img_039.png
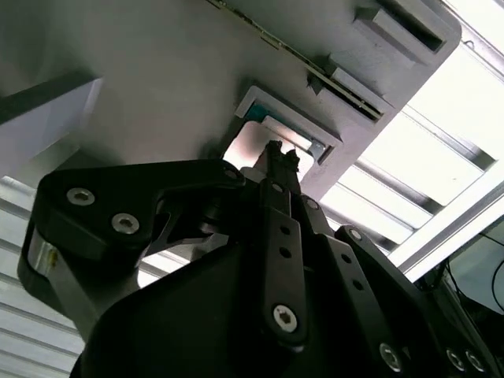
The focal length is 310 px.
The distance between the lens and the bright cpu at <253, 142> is 6.4 in.
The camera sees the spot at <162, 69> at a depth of 6.3 in.
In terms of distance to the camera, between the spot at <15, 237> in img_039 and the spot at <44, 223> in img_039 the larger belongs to the spot at <15, 237> in img_039.
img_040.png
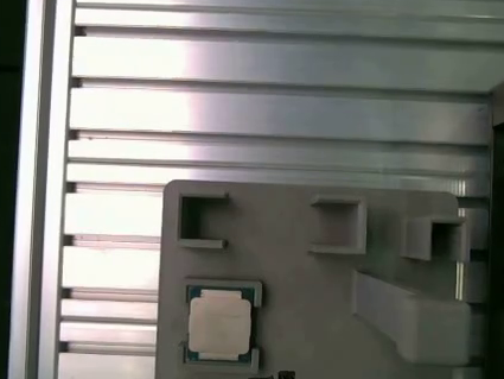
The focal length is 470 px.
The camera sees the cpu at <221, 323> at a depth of 12.8 in.
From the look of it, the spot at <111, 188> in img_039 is 3.2 in from the camera.
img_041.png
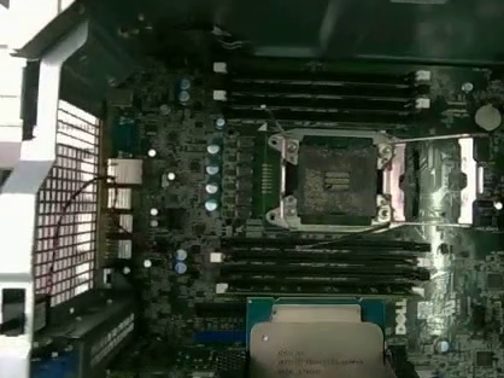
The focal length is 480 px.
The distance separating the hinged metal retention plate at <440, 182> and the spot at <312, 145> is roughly 3.9 in.
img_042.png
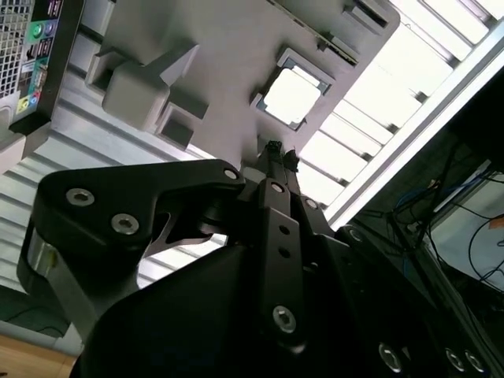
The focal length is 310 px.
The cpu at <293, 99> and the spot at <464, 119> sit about 46.3 in from each other.
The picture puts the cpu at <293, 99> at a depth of 11.5 in.
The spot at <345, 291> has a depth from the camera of 3.1 in.
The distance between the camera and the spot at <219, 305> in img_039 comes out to 2.7 in.
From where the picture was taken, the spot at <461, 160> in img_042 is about 48.6 in away.
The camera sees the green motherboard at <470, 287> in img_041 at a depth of 13.8 in.
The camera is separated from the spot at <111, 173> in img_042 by 3.4 in.
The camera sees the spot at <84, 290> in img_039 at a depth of 2.6 in.
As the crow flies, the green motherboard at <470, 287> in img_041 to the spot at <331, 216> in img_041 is 4.7 in.
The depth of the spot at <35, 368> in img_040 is 13.6 in.
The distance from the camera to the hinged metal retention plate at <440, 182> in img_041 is 13.7 in.
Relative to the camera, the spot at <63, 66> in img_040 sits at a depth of 14.2 in.
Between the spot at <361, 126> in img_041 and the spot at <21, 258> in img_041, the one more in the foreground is the spot at <21, 258> in img_041.
